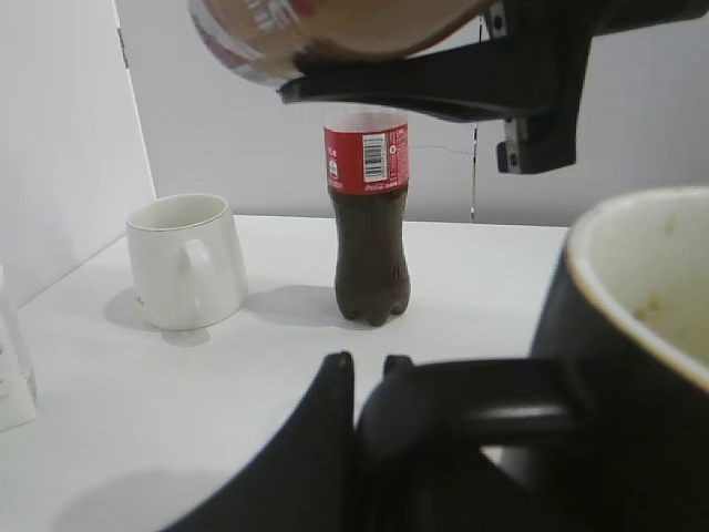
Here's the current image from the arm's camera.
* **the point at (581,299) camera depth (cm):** 7.2
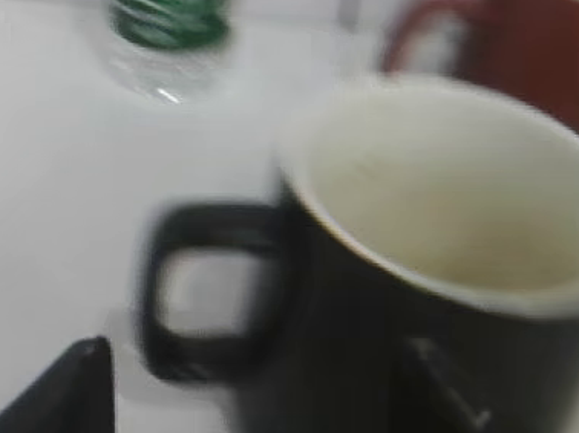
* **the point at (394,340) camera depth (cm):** 15.4
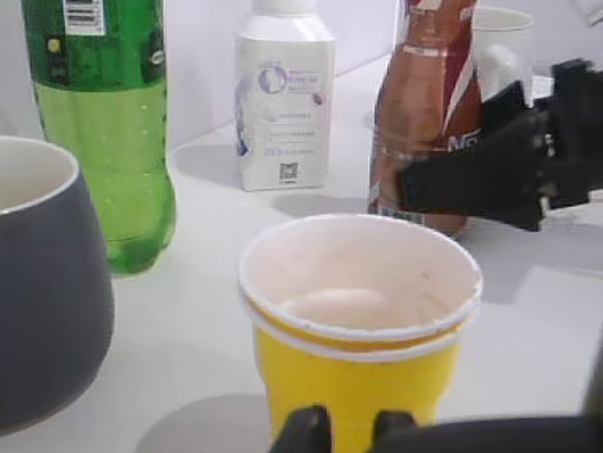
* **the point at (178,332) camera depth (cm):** 34.4
